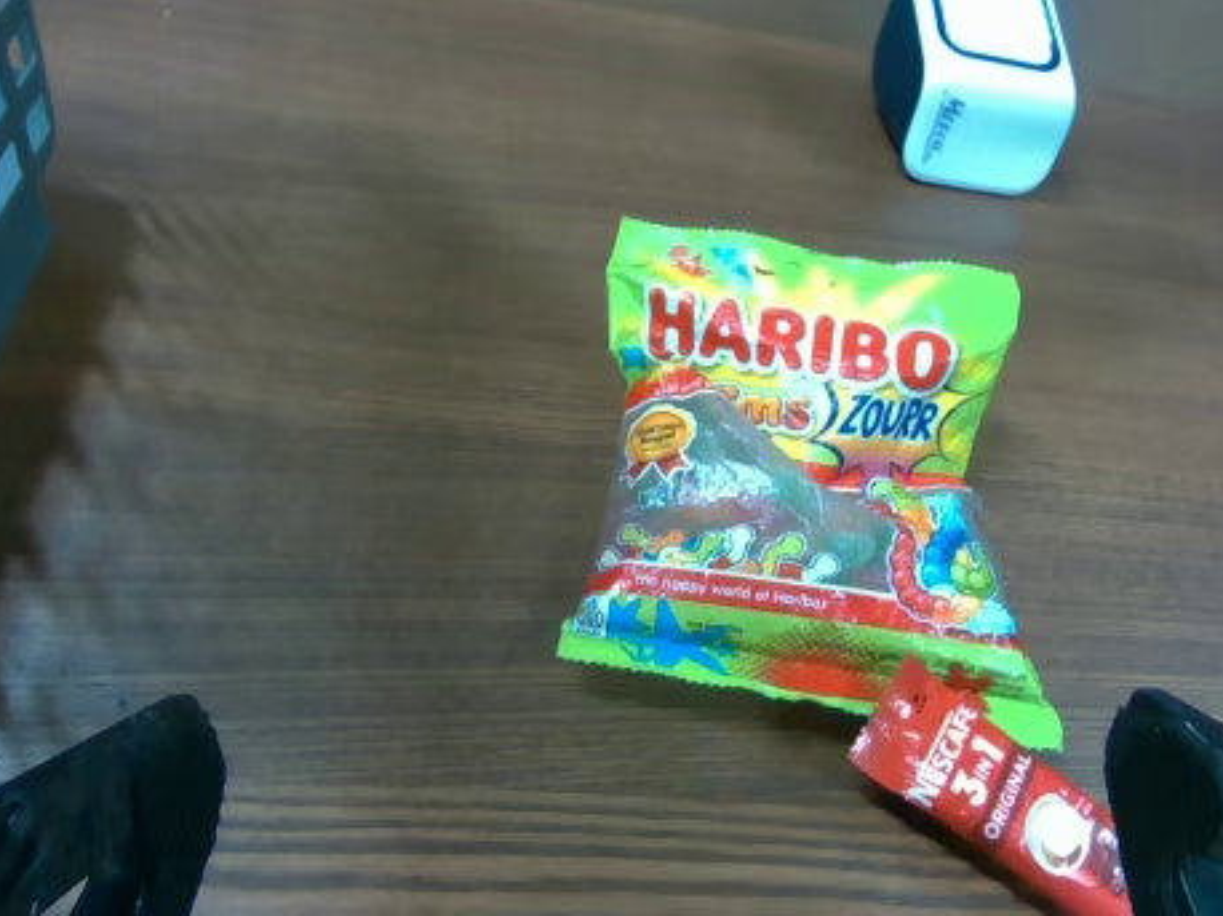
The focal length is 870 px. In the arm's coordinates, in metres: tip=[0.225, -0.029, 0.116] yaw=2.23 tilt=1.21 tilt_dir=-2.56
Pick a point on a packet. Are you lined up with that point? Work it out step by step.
Packet: at (930, 751)
Where the gripper would land if lowered vertically: below the image
Offset right in the image ≈ 0.091 m
Offset up in the image ≈ 0.052 m
Image right, in the arm's axes = (cos(yaw), sin(yaw)) = (cos(2.23), sin(2.23)) = (-0.612, 0.790)
Image up, in the arm's axes = (-sin(yaw), cos(yaw)) = (-0.790, -0.612)
Move = offset right × image right + offset up × image up = 0.091 × (-0.612, 0.790) + 0.052 × (-0.790, -0.612) = (-0.097, 0.040) m
Target = tip + move = (0.225, -0.029) + (-0.097, 0.040) = (0.128, 0.011) m
Distance to move = √((-0.097)² + 0.040²) = 0.105 m
Lined up (within 0.02 m)? 0.105 ≥ 0.02, so no
